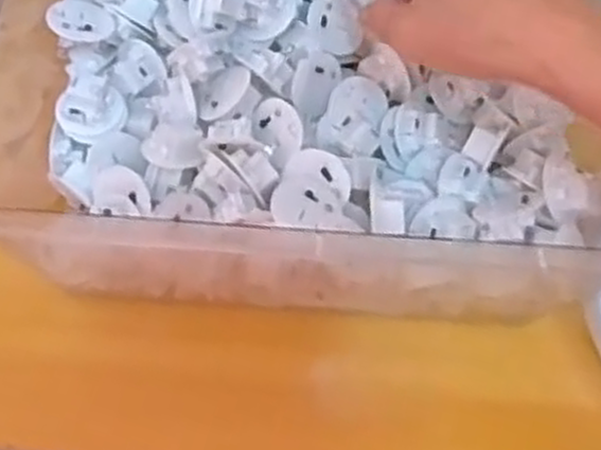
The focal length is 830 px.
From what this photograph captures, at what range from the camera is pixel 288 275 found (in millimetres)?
383

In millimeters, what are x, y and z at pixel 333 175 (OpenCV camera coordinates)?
(15, -24, 388)

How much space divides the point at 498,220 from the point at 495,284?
0.092 feet

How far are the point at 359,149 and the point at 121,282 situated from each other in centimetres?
13.2

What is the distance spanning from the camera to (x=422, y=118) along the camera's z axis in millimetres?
416

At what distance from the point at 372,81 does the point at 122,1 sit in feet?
0.437

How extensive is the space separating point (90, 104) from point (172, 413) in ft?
0.512

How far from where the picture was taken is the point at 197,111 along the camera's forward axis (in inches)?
15.70

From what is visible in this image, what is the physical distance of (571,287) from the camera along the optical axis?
380 millimetres

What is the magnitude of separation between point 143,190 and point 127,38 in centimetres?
8.3

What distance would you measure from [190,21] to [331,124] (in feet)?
0.280

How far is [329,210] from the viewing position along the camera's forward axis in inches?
15.11

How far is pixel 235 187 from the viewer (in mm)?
379

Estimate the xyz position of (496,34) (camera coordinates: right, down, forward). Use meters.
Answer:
(0.072, -0.071, 0.303)

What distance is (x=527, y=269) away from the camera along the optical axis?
0.368 metres

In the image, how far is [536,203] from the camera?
0.378 m

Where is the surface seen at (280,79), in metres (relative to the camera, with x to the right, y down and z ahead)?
(-0.010, -0.072, 0.404)

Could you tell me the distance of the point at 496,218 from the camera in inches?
14.98
